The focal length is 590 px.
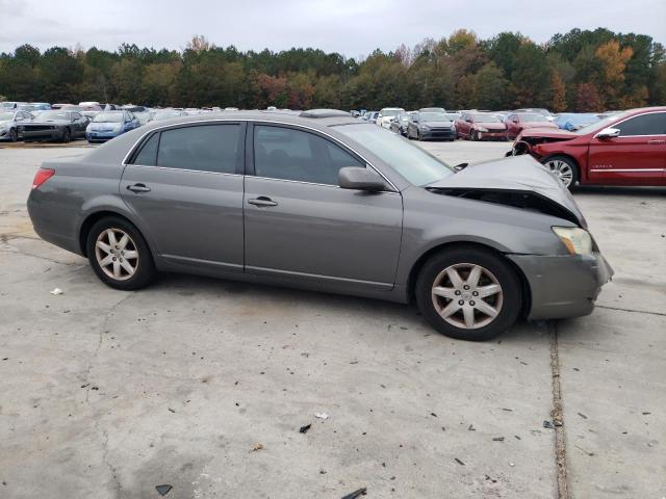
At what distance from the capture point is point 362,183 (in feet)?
13.9

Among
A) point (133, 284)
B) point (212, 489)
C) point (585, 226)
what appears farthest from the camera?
point (133, 284)

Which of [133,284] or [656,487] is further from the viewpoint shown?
[133,284]

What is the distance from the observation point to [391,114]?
36312 millimetres

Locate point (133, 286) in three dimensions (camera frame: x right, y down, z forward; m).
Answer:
(-1.75, 0.32, 5.20)

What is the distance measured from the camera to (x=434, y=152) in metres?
20.1

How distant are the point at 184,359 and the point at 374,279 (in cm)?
145

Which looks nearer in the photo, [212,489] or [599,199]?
[212,489]

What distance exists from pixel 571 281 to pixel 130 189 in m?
3.54

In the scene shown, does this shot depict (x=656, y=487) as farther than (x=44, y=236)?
No

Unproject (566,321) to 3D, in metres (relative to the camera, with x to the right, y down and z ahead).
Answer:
(1.78, 0.55, 4.52)

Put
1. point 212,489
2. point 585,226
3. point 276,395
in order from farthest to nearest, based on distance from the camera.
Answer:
point 585,226, point 276,395, point 212,489

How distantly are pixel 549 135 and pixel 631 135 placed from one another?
130 cm

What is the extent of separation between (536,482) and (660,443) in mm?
782

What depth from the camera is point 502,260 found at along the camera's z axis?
13.3ft

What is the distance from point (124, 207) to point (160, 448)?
2632 millimetres

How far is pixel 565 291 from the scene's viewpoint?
401cm

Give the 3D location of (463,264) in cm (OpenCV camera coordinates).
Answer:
(90, 10, 410)

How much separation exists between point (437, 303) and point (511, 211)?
0.82 m

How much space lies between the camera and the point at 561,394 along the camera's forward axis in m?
3.45

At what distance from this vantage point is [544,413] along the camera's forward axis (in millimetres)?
3254

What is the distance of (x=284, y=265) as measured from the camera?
460 centimetres

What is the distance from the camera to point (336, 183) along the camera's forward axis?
14.6ft
